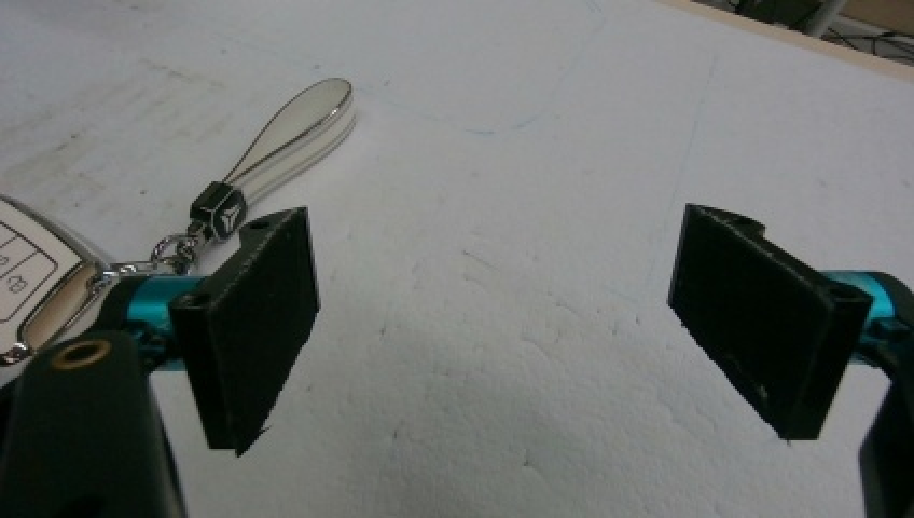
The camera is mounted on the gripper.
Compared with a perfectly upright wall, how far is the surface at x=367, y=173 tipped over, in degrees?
90
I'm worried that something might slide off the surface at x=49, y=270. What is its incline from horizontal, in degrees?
5
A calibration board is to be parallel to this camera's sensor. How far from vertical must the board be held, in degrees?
53
